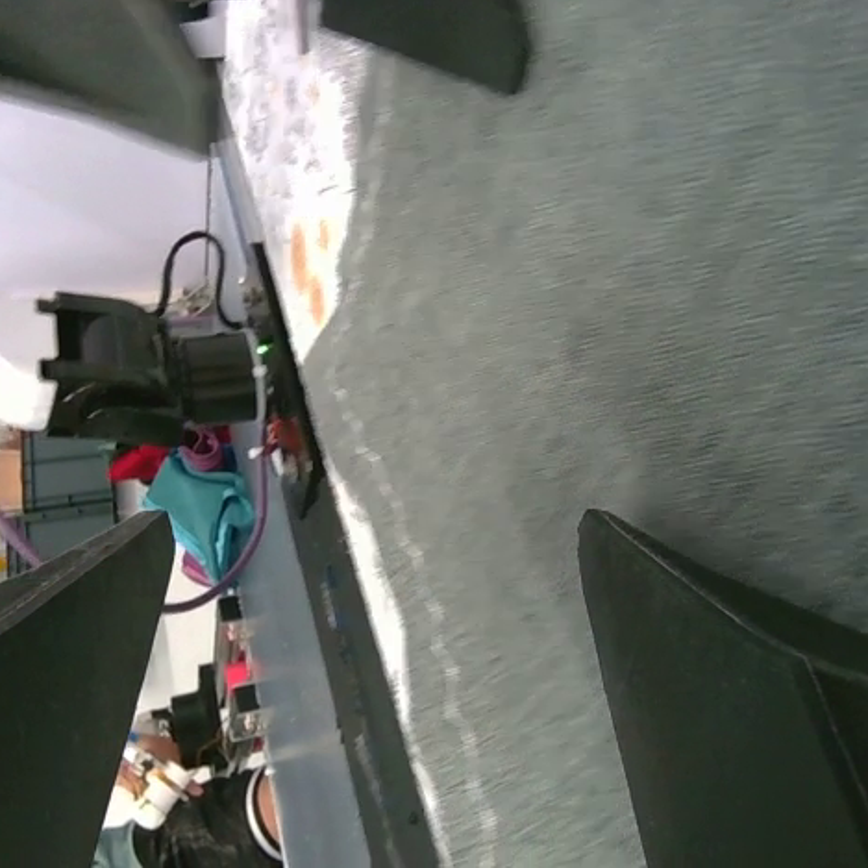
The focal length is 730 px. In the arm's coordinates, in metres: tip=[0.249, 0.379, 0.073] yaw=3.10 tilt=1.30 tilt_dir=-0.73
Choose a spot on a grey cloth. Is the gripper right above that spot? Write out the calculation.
Grey cloth: at (661, 285)
Spot straight below the gripper: (587, 499)
Gap right in the image ~ 0.022 m
Gap up in the image ~ 0.049 m
Image right, in the arm's axes = (cos(yaw), sin(yaw)) = (cos(3.10), sin(3.10)) = (-0.999, 0.042)
Image up, in the arm's axes = (-sin(yaw), cos(yaw)) = (-0.042, -0.999)
Move = gap right * image right + gap up * image up = 0.022 * (-0.999, 0.042) + 0.049 * (-0.042, -0.999) = (-0.024, -0.048) m
Target = tip + move = (0.249, 0.379) + (-0.024, -0.048) = (0.225, 0.331) m
Distance to move = sqrt((-0.024)**2 + (-0.048)**2) = 0.054 m
Lined up (within 0.02 m)? 0.054 >= 0.02, so no
